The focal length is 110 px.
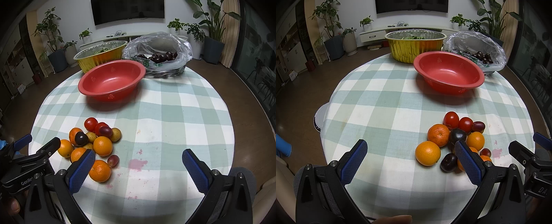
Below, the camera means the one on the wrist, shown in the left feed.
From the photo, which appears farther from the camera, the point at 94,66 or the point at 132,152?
the point at 94,66

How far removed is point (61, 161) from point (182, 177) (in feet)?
0.825

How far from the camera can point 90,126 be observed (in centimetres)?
20.6

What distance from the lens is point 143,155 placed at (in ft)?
0.609

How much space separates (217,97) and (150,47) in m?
0.317

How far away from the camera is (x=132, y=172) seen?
167 mm

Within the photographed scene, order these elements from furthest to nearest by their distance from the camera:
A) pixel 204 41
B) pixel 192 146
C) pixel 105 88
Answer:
1. pixel 204 41
2. pixel 105 88
3. pixel 192 146

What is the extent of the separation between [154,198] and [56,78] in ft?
7.996

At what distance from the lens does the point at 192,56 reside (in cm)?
25.2

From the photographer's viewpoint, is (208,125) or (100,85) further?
(100,85)

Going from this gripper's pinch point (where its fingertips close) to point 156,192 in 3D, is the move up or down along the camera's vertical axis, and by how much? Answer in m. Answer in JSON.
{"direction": "down", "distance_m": 0.084}

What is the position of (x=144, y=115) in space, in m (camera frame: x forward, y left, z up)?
(0.238, -0.013, 0.008)

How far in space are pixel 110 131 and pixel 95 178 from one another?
0.282ft

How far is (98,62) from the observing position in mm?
321

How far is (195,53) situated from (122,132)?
2081 millimetres

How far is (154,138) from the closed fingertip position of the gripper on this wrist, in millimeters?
78

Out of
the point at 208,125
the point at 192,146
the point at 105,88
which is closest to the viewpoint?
the point at 192,146

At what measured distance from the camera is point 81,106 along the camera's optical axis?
278 millimetres

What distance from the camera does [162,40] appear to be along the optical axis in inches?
12.23

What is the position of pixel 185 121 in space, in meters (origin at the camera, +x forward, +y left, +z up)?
(0.224, -0.108, -0.005)

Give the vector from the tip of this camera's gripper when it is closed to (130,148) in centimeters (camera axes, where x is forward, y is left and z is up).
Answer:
(6.6, 1.6, -1.9)

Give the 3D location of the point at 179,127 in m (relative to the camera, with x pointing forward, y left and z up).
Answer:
(0.215, -0.088, -0.017)

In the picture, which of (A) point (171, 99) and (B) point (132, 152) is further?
(A) point (171, 99)

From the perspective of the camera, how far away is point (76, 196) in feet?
0.443

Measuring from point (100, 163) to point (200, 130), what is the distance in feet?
0.690

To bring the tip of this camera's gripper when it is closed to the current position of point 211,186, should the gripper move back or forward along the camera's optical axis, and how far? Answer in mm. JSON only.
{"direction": "back", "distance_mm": 83}

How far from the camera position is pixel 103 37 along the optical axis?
5.109 feet
